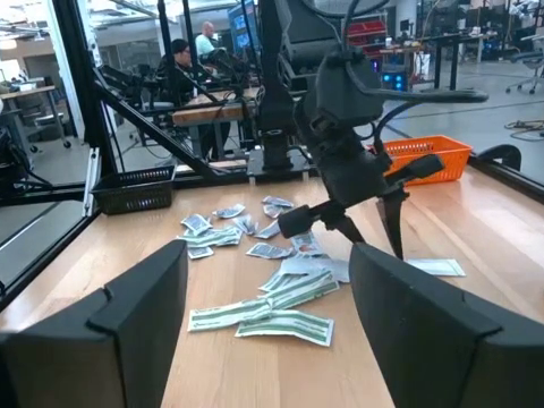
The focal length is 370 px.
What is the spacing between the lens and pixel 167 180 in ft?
2.182

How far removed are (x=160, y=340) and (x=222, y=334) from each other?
0.915 feet

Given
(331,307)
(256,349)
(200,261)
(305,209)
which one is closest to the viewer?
(256,349)

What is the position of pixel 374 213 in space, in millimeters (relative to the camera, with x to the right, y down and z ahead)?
(147, 14, 557)

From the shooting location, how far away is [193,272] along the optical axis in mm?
448

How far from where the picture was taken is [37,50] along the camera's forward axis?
3.930 metres

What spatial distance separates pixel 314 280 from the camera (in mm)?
398

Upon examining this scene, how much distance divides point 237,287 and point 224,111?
54.40 inches

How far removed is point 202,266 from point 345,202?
0.641ft

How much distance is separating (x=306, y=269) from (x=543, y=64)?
428.3 cm

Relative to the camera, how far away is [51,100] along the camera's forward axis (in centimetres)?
364.8

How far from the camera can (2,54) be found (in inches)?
148.05

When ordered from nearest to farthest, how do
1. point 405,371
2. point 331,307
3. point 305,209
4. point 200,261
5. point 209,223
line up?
point 405,371, point 331,307, point 305,209, point 200,261, point 209,223

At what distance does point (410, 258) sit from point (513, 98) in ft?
14.115

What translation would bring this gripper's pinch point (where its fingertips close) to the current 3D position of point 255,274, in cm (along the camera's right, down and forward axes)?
(-1.9, 6.3, 32.1)

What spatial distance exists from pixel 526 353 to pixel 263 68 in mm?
654

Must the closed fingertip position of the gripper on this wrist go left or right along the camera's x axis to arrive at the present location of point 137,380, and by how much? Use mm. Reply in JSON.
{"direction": "left", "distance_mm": 24}

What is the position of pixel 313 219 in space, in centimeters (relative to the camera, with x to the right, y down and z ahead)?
(4.5, 1.7, 41.9)

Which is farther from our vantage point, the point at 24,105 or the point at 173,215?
the point at 24,105

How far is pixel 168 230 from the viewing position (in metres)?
0.574

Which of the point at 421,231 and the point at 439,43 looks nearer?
the point at 421,231

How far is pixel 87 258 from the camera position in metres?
0.508

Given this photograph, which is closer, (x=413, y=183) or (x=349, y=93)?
(x=349, y=93)

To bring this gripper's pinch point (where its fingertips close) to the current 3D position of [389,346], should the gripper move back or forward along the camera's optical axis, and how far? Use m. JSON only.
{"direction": "back", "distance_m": 0.021}

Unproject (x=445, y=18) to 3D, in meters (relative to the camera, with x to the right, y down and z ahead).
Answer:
(1.727, -1.854, 3.879)

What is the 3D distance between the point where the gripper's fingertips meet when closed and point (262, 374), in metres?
0.218

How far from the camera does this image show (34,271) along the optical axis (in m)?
0.481
